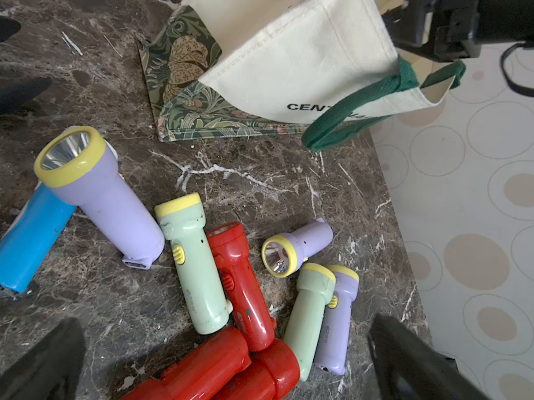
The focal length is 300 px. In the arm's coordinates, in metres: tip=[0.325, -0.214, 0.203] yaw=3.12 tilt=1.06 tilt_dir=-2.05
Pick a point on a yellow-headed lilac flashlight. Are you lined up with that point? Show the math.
Yellow-headed lilac flashlight: at (104, 205)
Spot straight below the gripper: (74, 320)
Gap right in the picture ≈ -0.010 m (measured parallel to the ground, though from here the point appears right of the landing spot)
Gap up in the picture ≈ 0.070 m
Picture right, in the arm's axes = (cos(yaw), sin(yaw)) = (cos(3.12), sin(3.12)) = (-1.000, 0.022)
Picture up, in the arm's axes = (-sin(yaw), cos(yaw)) = (-0.022, -1.000)
Move = gap right × picture right + gap up × picture up = -0.010 × (-1.000, 0.022) + 0.070 × (-0.022, -1.000) = (0.008, -0.070) m
Target = tip + move = (0.325, -0.214) + (0.008, -0.070) = (0.333, -0.284) m
Distance to move = √(0.008² + (-0.070)²) = 0.070 m
Lined up (within 0.02 m)? 0.070 ≥ 0.02, so no
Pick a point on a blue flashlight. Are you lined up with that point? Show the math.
Blue flashlight: at (26, 241)
Spot straight below the gripper: (74, 320)
Gap right in the picture ≈ -0.047 m
Gap up in the picture ≈ 0.046 m
Picture right, in the arm's axes = (cos(yaw), sin(yaw)) = (cos(3.12), sin(3.12)) = (-1.000, 0.022)
Picture up, in the arm's axes = (-sin(yaw), cos(yaw)) = (-0.022, -1.000)
Move = gap right × picture right + gap up × picture up = -0.047 × (-1.000, 0.022) + 0.046 × (-0.022, -1.000) = (0.046, -0.047) m
Target = tip + move = (0.325, -0.214) + (0.046, -0.047) = (0.371, -0.261) m
Distance to move = √(0.046² + (-0.047)²) = 0.066 m
Lined up (within 0.02 m)? 0.066 ≥ 0.02, so no
